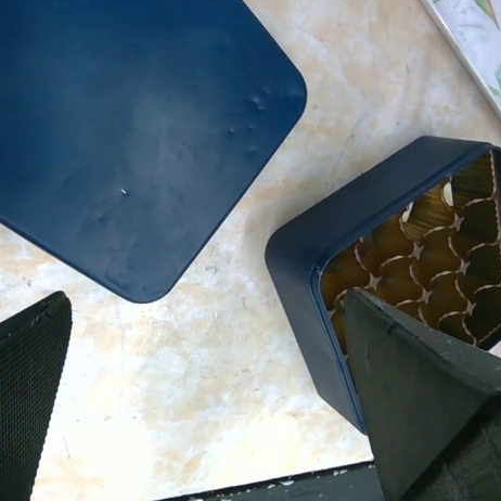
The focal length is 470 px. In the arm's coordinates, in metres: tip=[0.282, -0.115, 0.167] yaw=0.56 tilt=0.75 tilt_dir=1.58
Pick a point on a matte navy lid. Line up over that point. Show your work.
Matte navy lid: at (95, 102)
Going straight down, the gripper lands at: (99, 218)
Gap right in the image ≈ 0.000 m
Gap up in the image ≈ 0.065 m
Image right, in the arm's axes = (cos(yaw), sin(yaw)) = (cos(0.56), sin(0.56)) = (0.847, 0.531)
Image up, in the arm's axes = (-sin(yaw), cos(yaw)) = (-0.531, 0.847)
Move = gap right × image right + gap up × image up = 0.000 × (0.847, 0.531) + 0.065 × (-0.531, 0.847) = (-0.035, 0.055) m
Target = tip + move = (0.282, -0.115) + (-0.035, 0.055) = (0.247, -0.060) m
Distance to move = √((-0.035)² + 0.055²) = 0.065 m
Lined up before the move (within 0.02 m)? 0.065 ≥ 0.02, so no
